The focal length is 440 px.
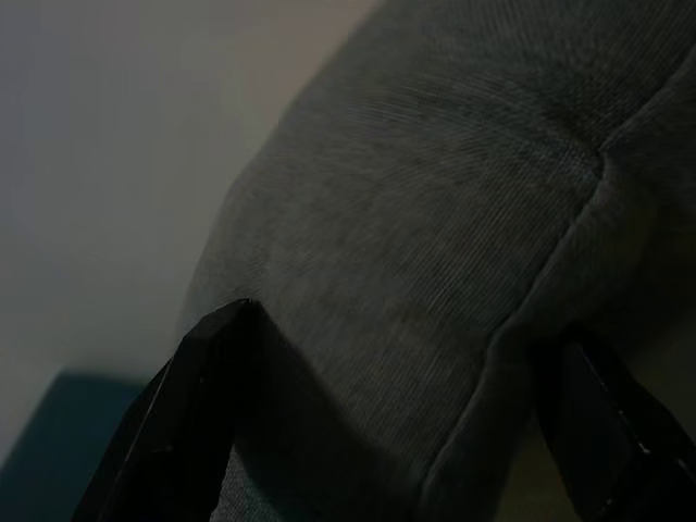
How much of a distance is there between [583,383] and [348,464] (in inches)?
1.82

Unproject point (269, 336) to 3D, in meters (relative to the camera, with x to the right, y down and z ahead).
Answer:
(-0.017, 0.018, 0.099)

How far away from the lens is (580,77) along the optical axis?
0.078 m

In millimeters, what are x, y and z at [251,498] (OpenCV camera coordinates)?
(-20, 52, 93)

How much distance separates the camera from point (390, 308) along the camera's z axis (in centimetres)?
8.4

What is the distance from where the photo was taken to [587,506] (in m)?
0.078

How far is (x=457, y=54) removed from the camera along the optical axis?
9.0 cm

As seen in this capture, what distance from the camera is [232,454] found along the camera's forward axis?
3.84 inches

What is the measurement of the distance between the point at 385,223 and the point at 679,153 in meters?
0.056

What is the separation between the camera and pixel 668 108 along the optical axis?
0.252 feet

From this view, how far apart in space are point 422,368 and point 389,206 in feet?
0.105

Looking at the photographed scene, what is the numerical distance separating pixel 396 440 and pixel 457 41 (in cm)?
8.0

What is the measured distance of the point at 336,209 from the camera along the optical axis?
9.7 cm

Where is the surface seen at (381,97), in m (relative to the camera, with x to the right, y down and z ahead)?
(0.008, -0.035, 0.098)

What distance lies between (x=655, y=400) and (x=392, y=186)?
6.0cm

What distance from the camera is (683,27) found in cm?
7.4

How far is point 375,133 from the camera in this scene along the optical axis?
9.6 centimetres

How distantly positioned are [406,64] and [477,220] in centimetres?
4.2
